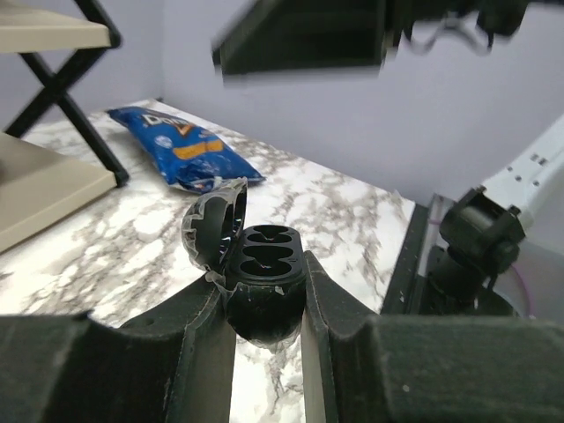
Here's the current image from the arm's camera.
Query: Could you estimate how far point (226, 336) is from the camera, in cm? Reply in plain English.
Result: In this image, the depth of point (226, 336) is roughly 10.4 centimeters.
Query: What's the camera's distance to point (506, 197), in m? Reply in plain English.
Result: Point (506, 197) sits 0.392 meters from the camera.
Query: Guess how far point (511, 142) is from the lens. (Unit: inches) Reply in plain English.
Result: The camera sees point (511, 142) at a depth of 25.0 inches.
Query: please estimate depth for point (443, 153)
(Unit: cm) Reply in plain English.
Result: Point (443, 153) appears at a camera distance of 69.5 centimeters.
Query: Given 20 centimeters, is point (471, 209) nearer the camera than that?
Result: No
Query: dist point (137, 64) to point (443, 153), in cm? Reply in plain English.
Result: Point (137, 64) and point (443, 153) are 73.1 centimeters apart.
